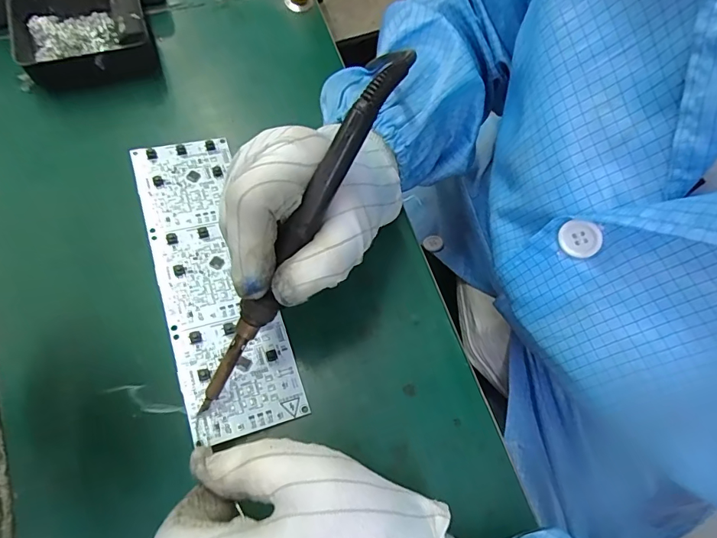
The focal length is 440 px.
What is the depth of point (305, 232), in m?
0.21
